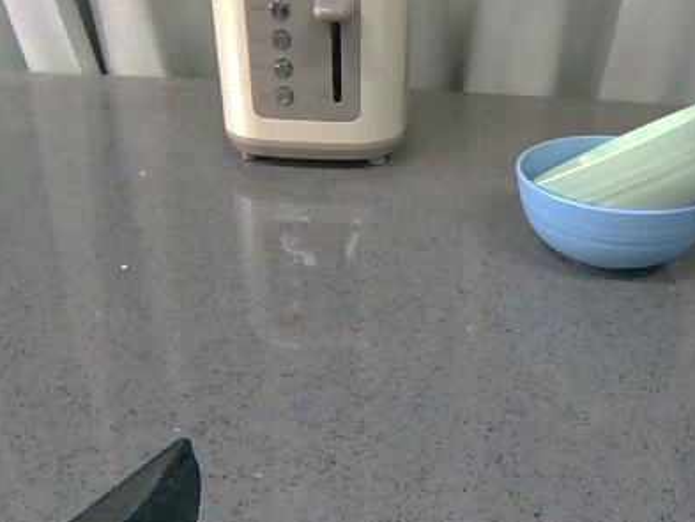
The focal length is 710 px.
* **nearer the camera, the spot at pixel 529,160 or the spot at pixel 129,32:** The spot at pixel 529,160.
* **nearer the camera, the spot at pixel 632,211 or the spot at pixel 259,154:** The spot at pixel 632,211.
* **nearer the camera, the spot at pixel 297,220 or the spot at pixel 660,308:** The spot at pixel 660,308.
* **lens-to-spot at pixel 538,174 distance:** 46.8cm.
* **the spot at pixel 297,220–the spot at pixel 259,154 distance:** 10.0cm.
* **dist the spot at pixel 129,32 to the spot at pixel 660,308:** 66.7cm.
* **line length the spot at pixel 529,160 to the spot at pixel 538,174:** 1.2cm.
